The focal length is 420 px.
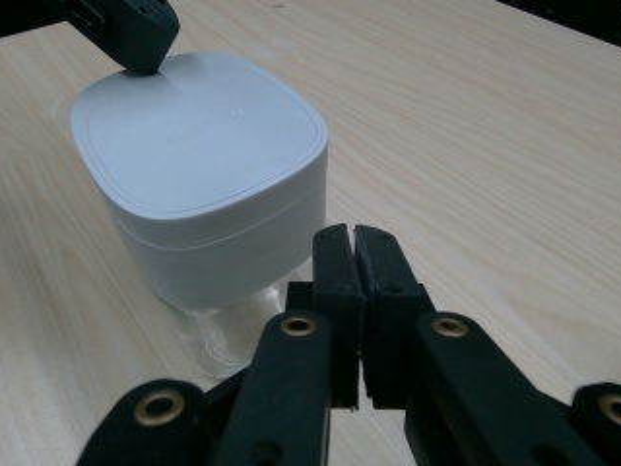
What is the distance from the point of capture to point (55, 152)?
30.5cm

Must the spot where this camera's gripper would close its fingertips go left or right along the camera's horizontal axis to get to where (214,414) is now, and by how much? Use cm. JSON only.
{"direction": "left", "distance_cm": 2.4}

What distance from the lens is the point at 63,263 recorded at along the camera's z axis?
0.243m

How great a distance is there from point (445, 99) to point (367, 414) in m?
0.272

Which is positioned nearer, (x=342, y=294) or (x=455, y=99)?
(x=342, y=294)

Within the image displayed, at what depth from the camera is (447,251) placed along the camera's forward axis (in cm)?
25.1

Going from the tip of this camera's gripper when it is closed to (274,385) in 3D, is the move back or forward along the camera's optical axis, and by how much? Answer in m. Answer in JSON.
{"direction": "back", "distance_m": 0.056}

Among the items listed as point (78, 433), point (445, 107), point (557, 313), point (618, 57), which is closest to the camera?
point (78, 433)

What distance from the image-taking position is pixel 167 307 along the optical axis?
8.83 inches

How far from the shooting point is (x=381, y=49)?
41.3 cm

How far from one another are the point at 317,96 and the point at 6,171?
0.238 m

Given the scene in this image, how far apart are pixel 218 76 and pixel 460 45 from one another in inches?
13.74

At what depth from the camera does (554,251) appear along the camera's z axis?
25.3 centimetres

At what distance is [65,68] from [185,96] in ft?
1.007

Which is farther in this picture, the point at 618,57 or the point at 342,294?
the point at 618,57

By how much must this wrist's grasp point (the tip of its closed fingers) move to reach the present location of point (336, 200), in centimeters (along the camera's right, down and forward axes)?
(0.8, -2.7, 16.5)

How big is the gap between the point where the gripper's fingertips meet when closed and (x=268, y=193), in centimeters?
3.0

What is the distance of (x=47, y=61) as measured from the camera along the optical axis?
1.277 feet

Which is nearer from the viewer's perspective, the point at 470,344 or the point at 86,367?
the point at 470,344

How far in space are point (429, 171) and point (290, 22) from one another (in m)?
0.258

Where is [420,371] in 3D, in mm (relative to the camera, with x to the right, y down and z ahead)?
(18, 23, 68)

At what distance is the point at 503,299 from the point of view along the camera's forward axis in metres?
0.230

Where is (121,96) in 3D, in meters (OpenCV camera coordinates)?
(-0.067, -0.049, 0.150)

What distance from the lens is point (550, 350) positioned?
0.692 ft

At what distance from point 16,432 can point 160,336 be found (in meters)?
0.069

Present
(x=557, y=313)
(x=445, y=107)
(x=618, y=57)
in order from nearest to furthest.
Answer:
(x=557, y=313), (x=445, y=107), (x=618, y=57)

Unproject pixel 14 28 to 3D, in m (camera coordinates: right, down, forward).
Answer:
(-0.321, -0.222, 0.457)
